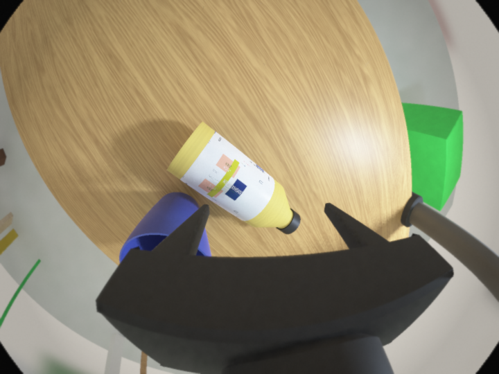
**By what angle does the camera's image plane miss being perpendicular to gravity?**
25 degrees.

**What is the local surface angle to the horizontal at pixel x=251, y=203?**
3 degrees.

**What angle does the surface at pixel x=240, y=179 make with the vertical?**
68 degrees.

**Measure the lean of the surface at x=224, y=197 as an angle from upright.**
66 degrees.

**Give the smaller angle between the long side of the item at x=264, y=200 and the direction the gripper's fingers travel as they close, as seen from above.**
41 degrees.

